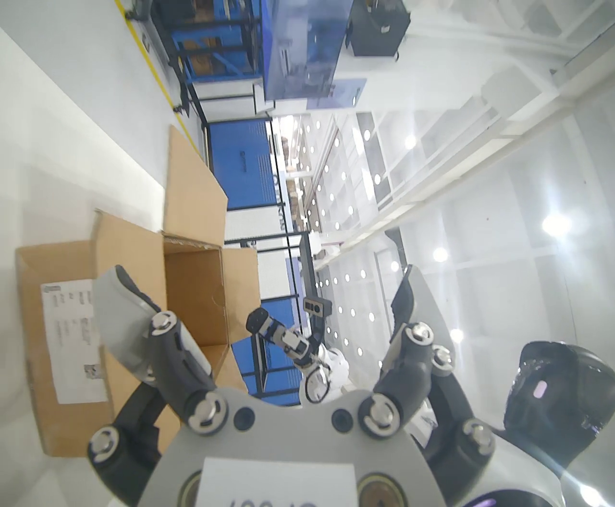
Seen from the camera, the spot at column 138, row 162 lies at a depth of 166.5 cm.
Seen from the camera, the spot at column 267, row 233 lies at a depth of 337.8 cm.
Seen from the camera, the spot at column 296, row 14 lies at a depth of 188.5 cm.
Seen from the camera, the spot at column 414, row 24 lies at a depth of 259.3 cm.
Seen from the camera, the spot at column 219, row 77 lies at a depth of 264.3 cm.
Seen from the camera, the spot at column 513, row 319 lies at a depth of 401.9 cm.
